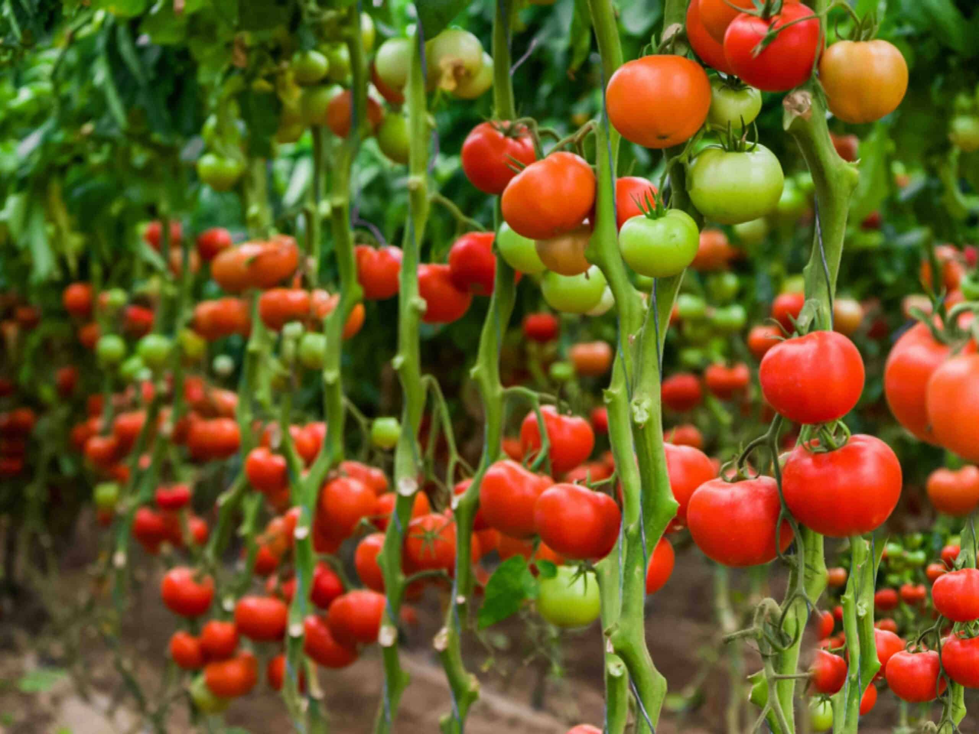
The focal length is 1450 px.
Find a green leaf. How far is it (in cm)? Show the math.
Position in the image: (506, 591)
Edge pixels: (481, 628), (526, 561)
Apparent size = √((526 - 481)² + (628 - 561)²) = 81 px
Real size ≈ 7.0 cm
Distance = focal length × real size / apparent size = 1450 × 7.0 / 81 = 125.3 cm
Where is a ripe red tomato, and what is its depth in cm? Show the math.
Position in the image: (843, 486)
Edge pixels: (783, 495), (901, 478)
Apparent size = √((901 - 783)² + (495 - 478)²) = 119 px
Real size ≈ 7.5 cm
Distance = focal length × real size / apparent size = 1450 × 7.5 / 119 = 91.4 cm
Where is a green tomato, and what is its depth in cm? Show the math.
Position in the image: (735, 184)
Edge pixels: (687, 187), (784, 181)
Apparent size = √((784 - 687)² + (187 - 181)²) = 97 px
Real size ≈ 6.5 cm
Distance = focal length × real size / apparent size = 1450 × 6.5 / 97 = 97.2 cm
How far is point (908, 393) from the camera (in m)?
0.774
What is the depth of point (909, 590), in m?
1.024
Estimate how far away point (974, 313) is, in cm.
76.7
